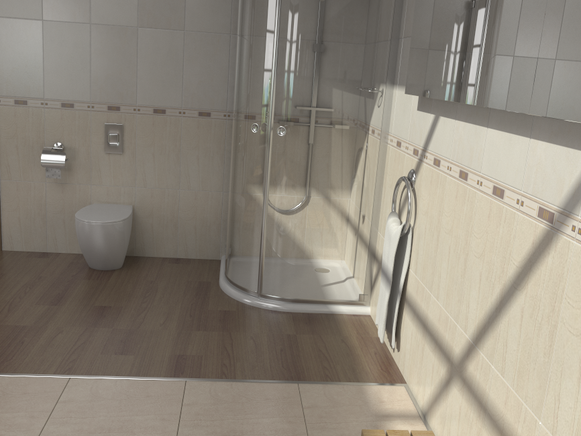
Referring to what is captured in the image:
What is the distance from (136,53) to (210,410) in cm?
247

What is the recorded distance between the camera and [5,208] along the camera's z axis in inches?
160

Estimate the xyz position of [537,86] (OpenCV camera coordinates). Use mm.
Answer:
(634, -338, 1534)

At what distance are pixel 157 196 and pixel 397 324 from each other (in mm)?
1995

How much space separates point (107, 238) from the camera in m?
3.70

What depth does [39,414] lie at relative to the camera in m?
2.32

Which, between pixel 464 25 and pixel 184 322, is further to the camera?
pixel 184 322

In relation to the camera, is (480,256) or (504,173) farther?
(480,256)

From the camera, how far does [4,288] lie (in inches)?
137

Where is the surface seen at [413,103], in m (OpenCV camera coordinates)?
(0.59, -0.55, 2.86)

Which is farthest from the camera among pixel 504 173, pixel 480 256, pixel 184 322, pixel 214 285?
pixel 214 285

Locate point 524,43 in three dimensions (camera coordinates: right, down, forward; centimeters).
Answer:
(63, -47, 161)

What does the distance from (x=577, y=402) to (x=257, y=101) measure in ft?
7.68

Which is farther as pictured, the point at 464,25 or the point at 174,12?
the point at 174,12

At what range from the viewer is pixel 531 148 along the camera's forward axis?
67.6 inches

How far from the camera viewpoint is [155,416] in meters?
2.36

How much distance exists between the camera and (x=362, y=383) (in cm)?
273

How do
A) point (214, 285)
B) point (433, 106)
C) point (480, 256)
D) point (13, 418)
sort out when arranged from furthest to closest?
point (214, 285)
point (433, 106)
point (13, 418)
point (480, 256)

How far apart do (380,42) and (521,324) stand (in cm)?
191

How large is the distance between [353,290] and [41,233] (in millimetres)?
2226

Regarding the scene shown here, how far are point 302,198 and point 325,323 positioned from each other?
0.71 m

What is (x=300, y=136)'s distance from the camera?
10.7 ft

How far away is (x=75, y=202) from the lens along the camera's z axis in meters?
4.11
